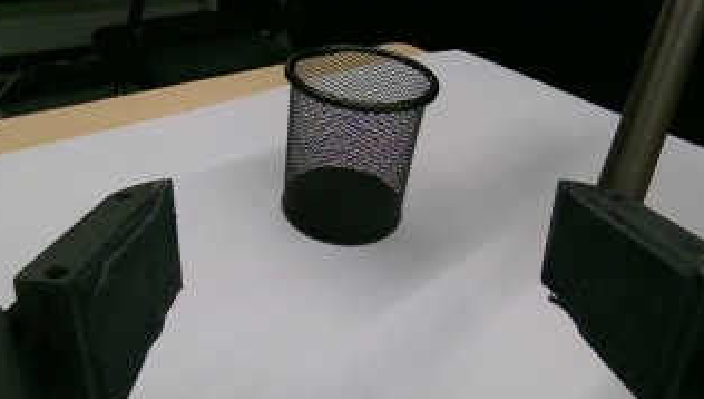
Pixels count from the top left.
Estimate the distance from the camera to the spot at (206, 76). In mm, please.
1019 millimeters.
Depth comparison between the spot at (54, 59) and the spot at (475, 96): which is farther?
The spot at (54, 59).
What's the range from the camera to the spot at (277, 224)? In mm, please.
311 millimeters.
